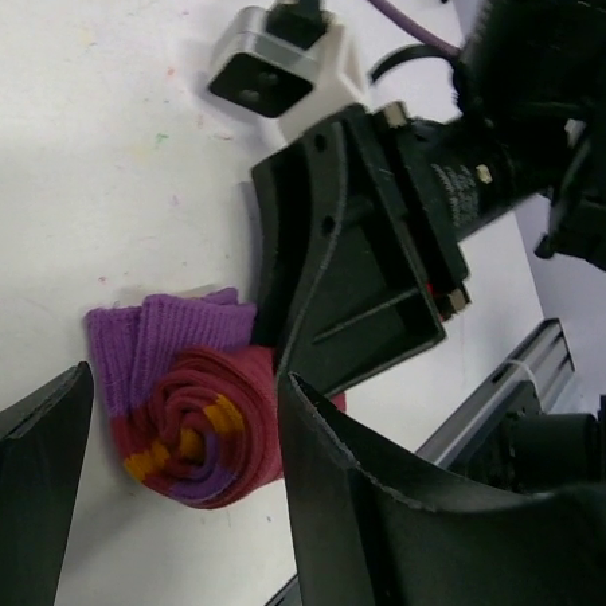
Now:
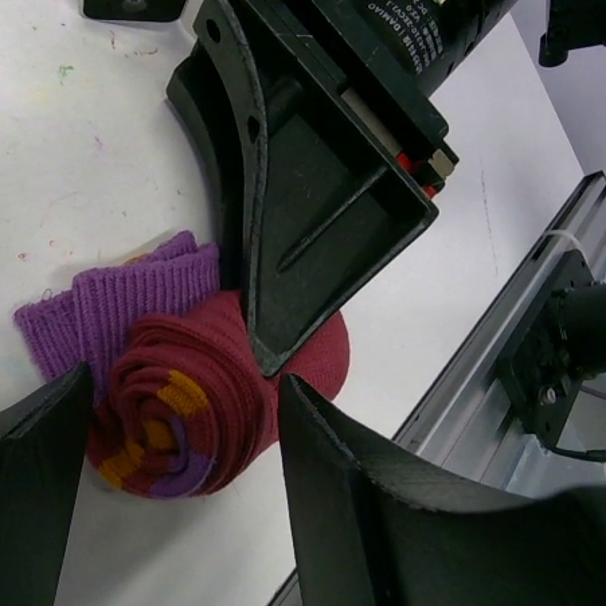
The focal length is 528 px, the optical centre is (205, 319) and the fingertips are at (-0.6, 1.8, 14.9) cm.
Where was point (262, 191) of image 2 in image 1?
[320, 276]
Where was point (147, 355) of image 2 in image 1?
[197, 377]
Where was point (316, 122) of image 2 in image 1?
[372, 237]
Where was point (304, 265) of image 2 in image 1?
[331, 345]
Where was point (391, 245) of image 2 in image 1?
[403, 351]
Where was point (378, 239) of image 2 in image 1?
[392, 344]
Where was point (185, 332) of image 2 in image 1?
[230, 368]
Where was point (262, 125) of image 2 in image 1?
[337, 226]
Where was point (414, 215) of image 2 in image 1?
[426, 333]
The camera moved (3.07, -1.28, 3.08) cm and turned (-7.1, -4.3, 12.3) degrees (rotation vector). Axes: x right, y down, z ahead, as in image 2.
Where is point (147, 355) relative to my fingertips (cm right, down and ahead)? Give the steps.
Same point in image 1: (197, 377)
Lens distortion: small
With the camera's turn undone = (197, 377) rotated by (7.1, 4.3, -12.3) degrees = (242, 308)
Parallax in x = 242 − 147 = 95 px
Pixels from centre = 242 − 205 = 37 px
Depth = (focal length × move right − pixels from centre × move ahead) / parallax = (528 × 3.07 − 37 × 3.08) / 95 = (1620.96 − 113.96) / 95 = 1507 / 95 = 15.9 cm
Right of the camera = (x − centre x) × depth / focal length = (147 − 205) × 15.9 / 528 = -1.7 cm
Down from the camera = (y − centre y) × depth / focal length = (355 − 319) × 15.9 / 528 = 1.1 cm
From the fingertips = (right, down, depth) − fingertips = (-1.7, 1.1, 15.9) − (-0.6, 1.8, 14.9) = (-1.1, -0.7, 1.0) cm
Is that point where the fingertips would close? maybe
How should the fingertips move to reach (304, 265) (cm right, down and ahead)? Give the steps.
Same point in image 1: (331, 345)
Lens distortion: small
With the camera's turn undone = (331, 345) rotated by (7.1, 4.3, -12.3) degrees = (370, 247)
Parallax in x = 370 − 304 = 66 px
Pixels from centre = 370 − 205 = 165 px
Depth = (focal length × move right − pixels from centre × move ahead) / parallax = (528 × 3.07 − 165 × 3.08) / 66 = (1620.96 − 508.2) / 66 = 1112.76 / 66 = 16.9 cm
Right of the camera = (x − centre x) × depth / focal length = (304 − 205) × 16.9 / 528 = 3.2 cm
Down from the camera = (y − centre y) × depth / focal length = (265 − 319) × 16.9 / 528 = -1.7 cm
From the fingertips = (right, down, depth) − fingertips = (3.2, -1.7, 16.9) − (-0.6, 1.8, 14.9) = (3.8, -3.5, 2.0) cm
Is that point where the fingertips would close? no
